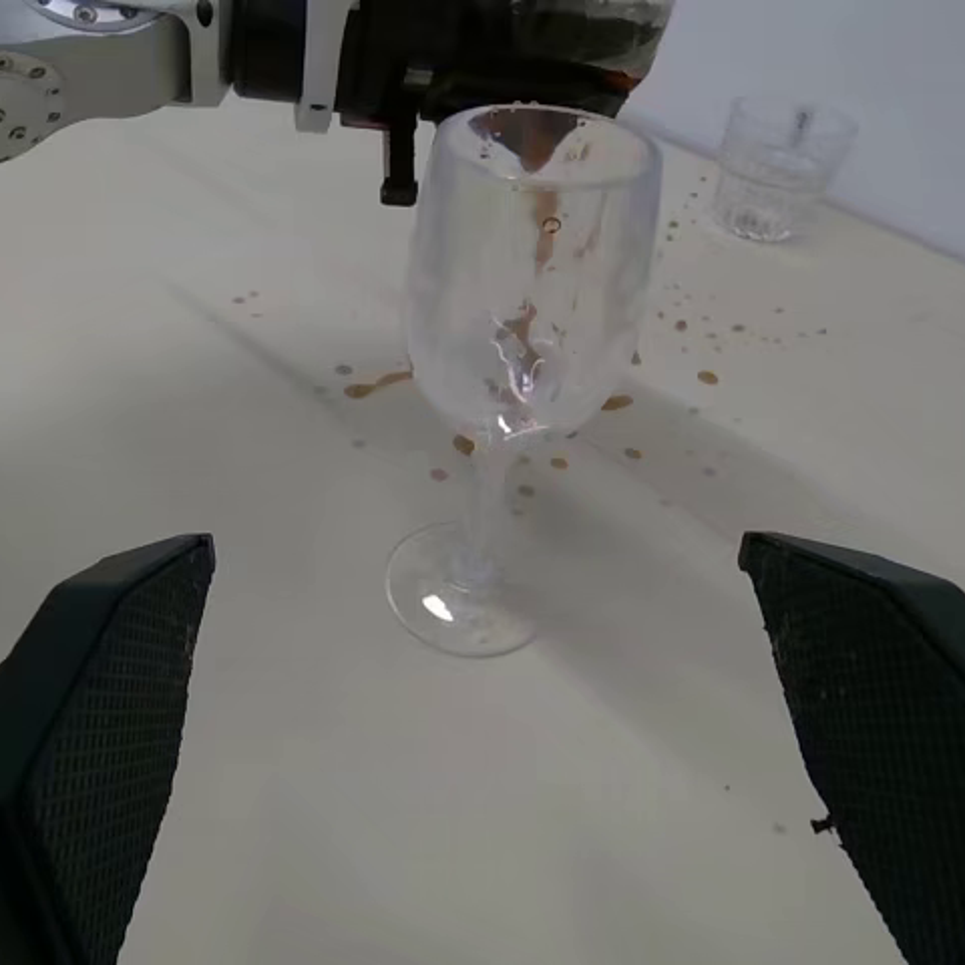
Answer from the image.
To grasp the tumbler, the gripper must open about 8 centimeters.
